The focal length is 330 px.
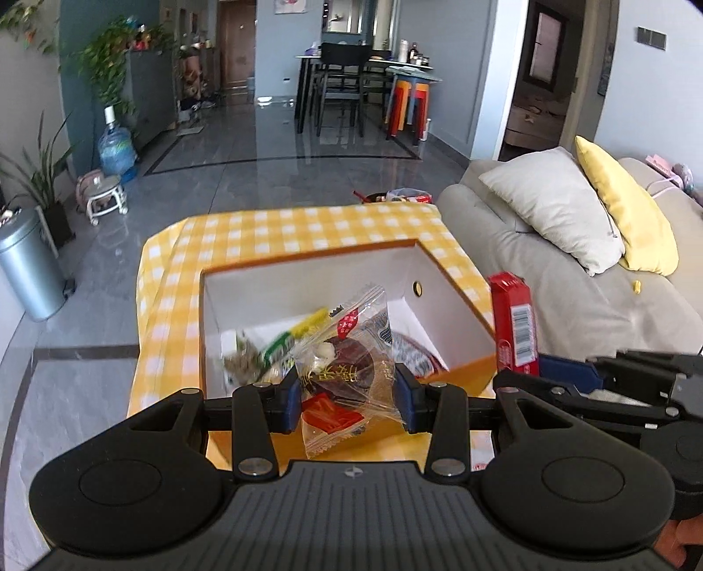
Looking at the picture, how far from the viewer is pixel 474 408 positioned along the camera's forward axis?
0.304 ft

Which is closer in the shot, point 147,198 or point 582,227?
point 582,227

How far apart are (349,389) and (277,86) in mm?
4881

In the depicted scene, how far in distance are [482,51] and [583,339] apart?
88.54 inches

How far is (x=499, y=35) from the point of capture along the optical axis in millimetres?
1557

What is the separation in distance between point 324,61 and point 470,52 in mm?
1198

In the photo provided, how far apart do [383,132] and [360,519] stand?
3.254m

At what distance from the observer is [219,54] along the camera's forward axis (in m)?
4.004

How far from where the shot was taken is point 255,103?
3813 millimetres

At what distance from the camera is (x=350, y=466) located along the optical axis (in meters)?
0.061

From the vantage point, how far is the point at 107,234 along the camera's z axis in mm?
1322

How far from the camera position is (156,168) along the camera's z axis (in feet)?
6.563

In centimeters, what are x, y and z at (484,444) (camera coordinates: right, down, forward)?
(15.5, 17.8, 33.8)

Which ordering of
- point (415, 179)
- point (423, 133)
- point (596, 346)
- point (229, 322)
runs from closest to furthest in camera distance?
point (229, 322) < point (596, 346) < point (415, 179) < point (423, 133)

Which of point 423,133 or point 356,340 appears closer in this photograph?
point 356,340

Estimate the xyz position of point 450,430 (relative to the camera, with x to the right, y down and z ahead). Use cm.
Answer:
(2.4, 3.4, 7.5)

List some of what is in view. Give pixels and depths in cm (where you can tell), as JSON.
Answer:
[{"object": "yellow checked cloth", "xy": [281, 229], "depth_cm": 65.0}, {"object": "clear pouch", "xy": [346, 377]}, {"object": "sofa", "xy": [571, 299], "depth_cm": 58.4}, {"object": "box", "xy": [439, 281], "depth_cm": 41.3}]

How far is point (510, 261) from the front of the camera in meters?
0.720
